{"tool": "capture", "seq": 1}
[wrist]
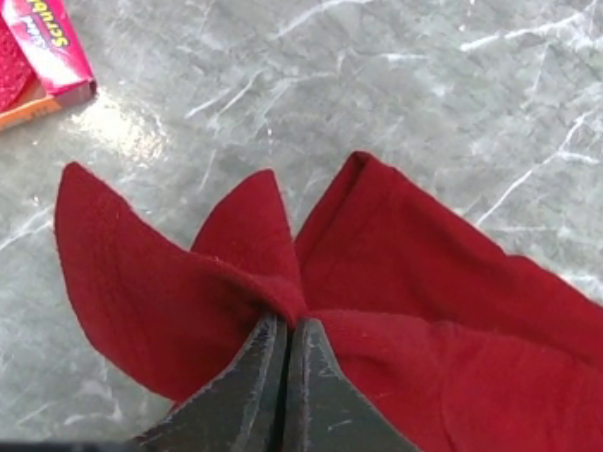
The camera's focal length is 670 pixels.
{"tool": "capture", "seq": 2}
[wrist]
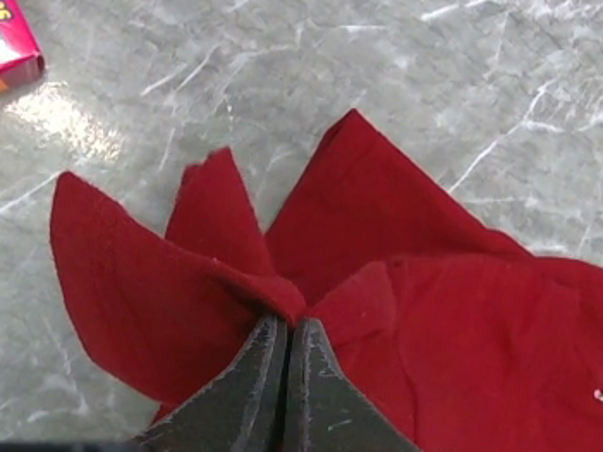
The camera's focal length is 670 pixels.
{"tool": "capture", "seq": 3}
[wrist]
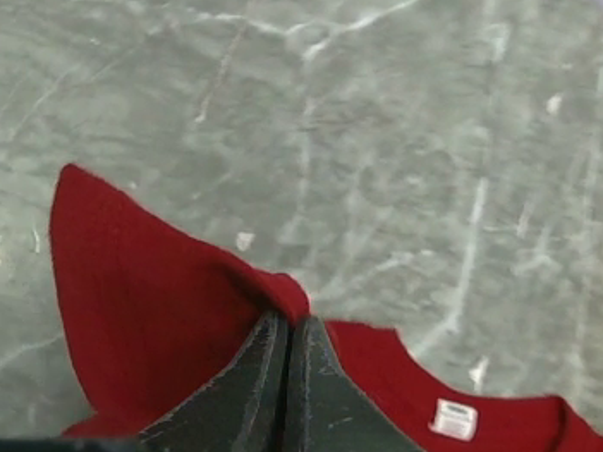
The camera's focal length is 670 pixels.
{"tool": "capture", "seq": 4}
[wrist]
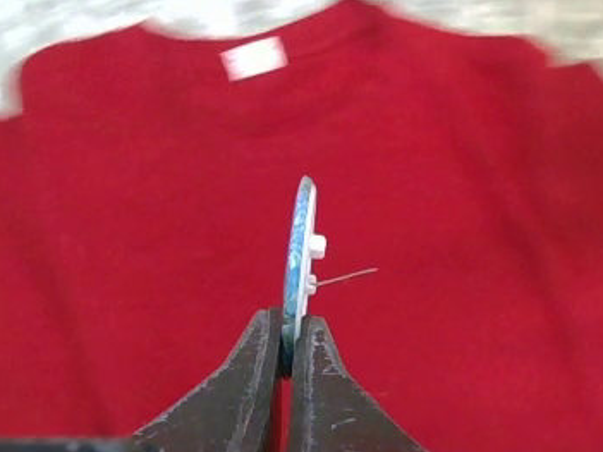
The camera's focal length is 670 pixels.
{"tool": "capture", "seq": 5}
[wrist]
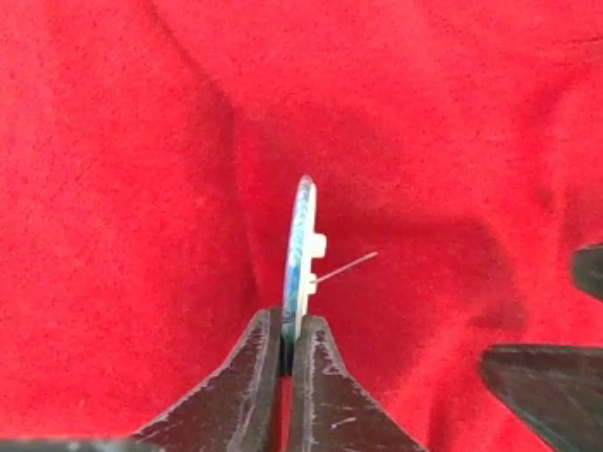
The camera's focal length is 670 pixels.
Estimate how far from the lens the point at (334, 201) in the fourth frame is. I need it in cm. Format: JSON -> {"value_cm": 43.1}
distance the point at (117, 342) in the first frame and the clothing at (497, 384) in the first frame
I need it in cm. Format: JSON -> {"value_cm": 25.3}
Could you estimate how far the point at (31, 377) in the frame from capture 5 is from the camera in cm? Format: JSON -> {"value_cm": 19.6}
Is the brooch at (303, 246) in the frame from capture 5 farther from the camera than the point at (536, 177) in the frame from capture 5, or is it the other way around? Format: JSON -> {"value": "point at (536, 177) in the frame from capture 5"}
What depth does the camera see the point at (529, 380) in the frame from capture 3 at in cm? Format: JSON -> {"value_cm": 43.8}
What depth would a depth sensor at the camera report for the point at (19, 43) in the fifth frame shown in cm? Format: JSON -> {"value_cm": 18.6}
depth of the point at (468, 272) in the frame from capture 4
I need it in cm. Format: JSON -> {"value_cm": 44.2}
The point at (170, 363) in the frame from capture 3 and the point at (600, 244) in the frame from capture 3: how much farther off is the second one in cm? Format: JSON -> {"value_cm": 31.5}
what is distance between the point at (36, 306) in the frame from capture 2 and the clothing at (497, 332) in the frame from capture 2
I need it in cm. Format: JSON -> {"value_cm": 23.3}
